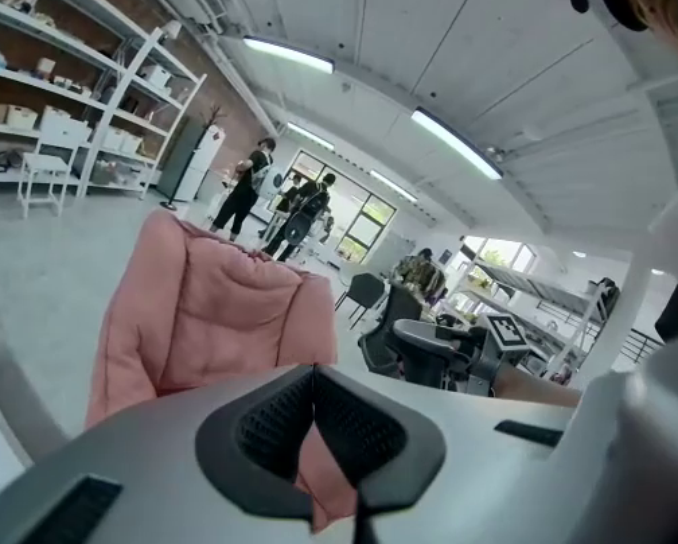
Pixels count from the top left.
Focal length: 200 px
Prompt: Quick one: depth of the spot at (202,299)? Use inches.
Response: 18.3 in.

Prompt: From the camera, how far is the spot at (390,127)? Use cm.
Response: 294.1 cm.

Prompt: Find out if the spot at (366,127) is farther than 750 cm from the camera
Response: No.

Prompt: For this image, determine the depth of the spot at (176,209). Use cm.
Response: 261.2 cm.

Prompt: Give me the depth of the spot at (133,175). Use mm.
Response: 1710 mm.

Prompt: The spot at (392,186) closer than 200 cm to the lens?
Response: No.

